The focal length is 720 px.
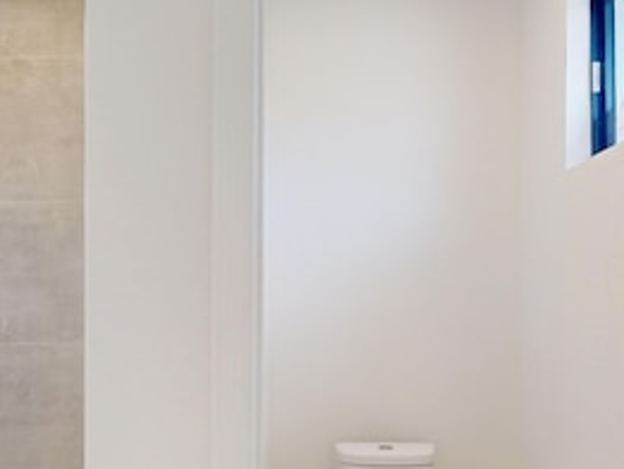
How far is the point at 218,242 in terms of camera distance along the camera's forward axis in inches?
40.0

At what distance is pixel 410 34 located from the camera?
2.75 metres

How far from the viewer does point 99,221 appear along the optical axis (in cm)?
103

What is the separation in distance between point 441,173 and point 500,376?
79 centimetres

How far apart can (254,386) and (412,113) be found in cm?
188

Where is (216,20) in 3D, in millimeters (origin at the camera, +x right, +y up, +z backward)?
(-131, 296, -1038)

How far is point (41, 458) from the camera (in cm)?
232

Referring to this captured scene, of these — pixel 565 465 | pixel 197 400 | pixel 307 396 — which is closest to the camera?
pixel 197 400

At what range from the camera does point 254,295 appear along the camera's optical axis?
1.02 metres

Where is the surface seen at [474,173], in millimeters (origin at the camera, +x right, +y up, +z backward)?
(613, 224, -2702)

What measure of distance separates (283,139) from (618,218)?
1318 millimetres

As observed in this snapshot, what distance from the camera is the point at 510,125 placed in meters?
2.72

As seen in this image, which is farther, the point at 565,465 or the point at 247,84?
the point at 565,465

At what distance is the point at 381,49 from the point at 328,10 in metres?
0.24

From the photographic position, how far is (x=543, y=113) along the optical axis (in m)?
2.43

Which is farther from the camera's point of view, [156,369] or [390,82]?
[390,82]

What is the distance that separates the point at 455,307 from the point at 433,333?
0.13 metres

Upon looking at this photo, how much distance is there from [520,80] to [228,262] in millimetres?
2018

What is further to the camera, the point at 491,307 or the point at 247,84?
the point at 491,307

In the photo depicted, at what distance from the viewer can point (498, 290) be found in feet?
8.76

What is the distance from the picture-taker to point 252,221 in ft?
3.37

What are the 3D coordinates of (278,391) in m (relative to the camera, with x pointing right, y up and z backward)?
(-0.12, -0.58, -2.65)

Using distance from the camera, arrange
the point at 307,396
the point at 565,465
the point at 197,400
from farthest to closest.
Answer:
the point at 307,396 → the point at 565,465 → the point at 197,400
